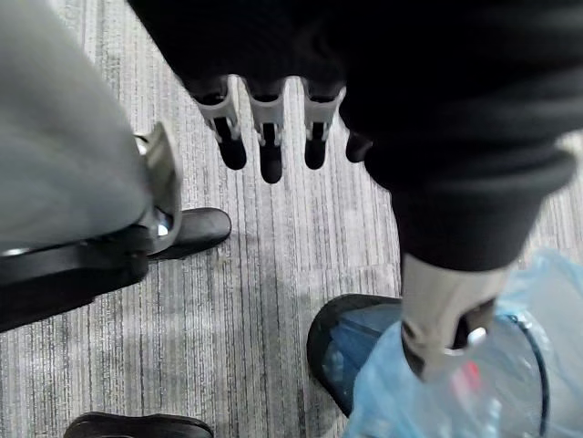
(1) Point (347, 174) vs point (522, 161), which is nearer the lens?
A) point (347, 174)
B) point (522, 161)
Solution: B)
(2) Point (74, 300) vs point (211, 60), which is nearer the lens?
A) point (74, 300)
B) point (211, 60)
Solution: B)
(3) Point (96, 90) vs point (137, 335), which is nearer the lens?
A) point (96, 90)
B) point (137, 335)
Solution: A)
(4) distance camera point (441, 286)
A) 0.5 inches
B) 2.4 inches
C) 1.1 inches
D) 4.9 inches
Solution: B)
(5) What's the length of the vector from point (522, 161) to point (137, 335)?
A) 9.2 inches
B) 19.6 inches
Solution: B)
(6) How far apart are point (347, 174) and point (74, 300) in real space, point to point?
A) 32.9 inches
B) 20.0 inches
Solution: B)
